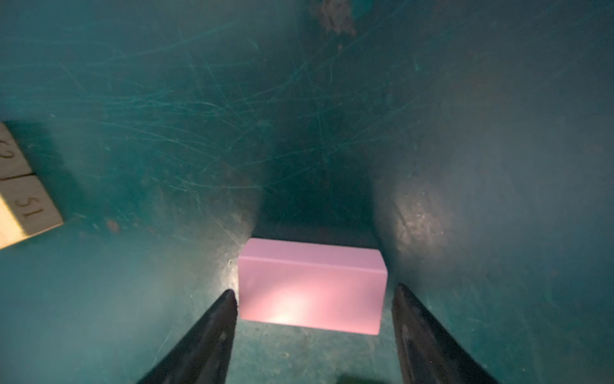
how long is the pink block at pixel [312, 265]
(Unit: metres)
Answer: I make the pink block at pixel [312, 265] about 0.059 m.
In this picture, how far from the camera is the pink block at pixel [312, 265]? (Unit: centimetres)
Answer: 8.5 cm or so.
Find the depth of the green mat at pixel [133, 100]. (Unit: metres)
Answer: 0.091 m.
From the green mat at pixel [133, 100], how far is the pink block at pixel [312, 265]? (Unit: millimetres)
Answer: Roughly 99 mm.
